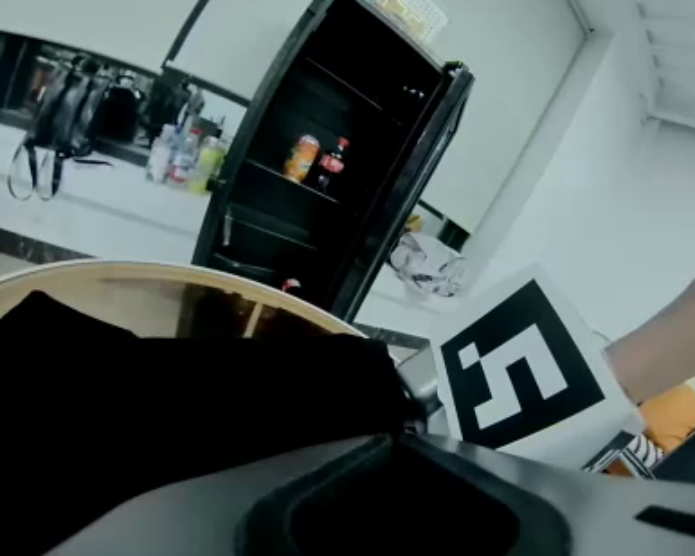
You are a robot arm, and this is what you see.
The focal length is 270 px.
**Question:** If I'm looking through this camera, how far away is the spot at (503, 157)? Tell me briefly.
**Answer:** The camera sees the spot at (503, 157) at a depth of 143.3 centimeters.

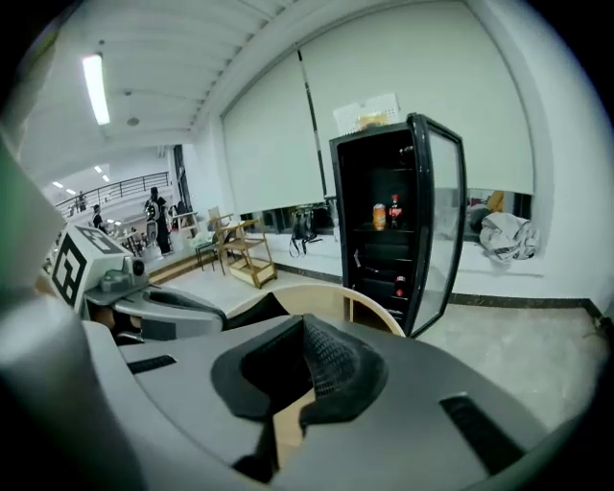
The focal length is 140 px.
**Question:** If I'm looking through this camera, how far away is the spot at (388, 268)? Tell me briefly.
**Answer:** The camera sees the spot at (388, 268) at a depth of 88.8 centimeters.

